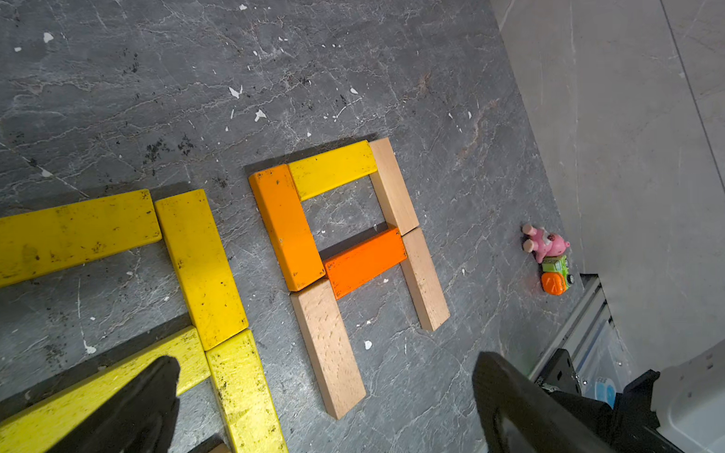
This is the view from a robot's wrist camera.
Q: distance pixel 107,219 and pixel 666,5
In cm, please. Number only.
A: 71.2
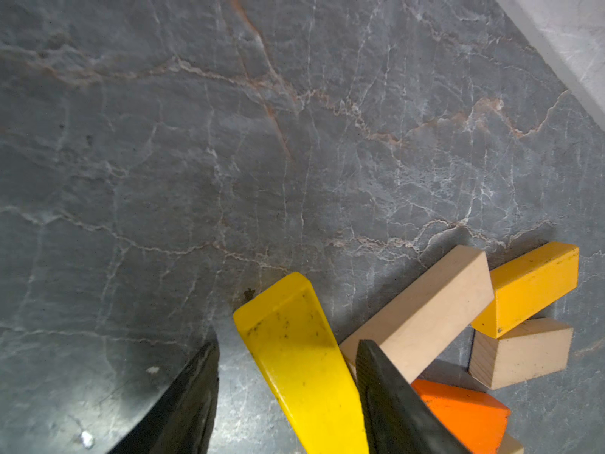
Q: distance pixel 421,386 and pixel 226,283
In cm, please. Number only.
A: 11.9
